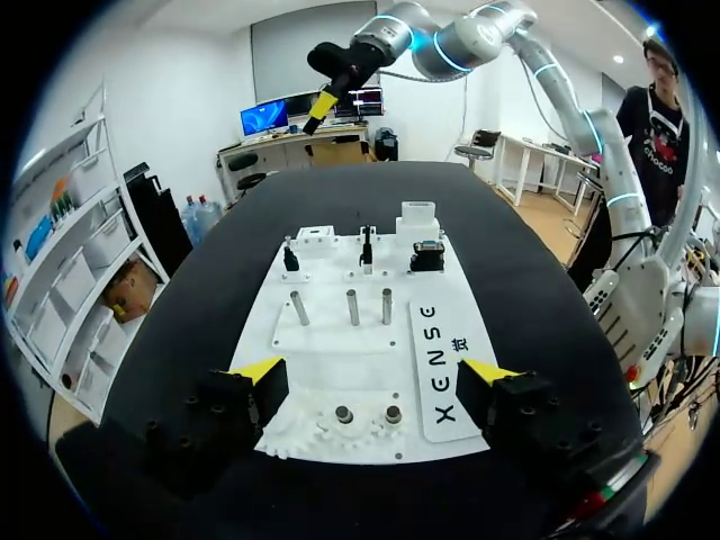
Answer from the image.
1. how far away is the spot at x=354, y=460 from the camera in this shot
Roughly 0.128 m from the viewpoint.
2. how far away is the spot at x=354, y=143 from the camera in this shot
Roughly 1.516 m from the viewpoint.
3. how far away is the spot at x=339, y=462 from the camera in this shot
Roughly 0.130 m from the viewpoint.
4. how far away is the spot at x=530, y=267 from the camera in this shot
Roughly 0.290 m from the viewpoint.
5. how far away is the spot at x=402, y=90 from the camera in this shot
Roughly 2.316 m from the viewpoint.
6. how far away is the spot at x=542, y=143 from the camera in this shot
Roughly 2.047 m from the viewpoint.
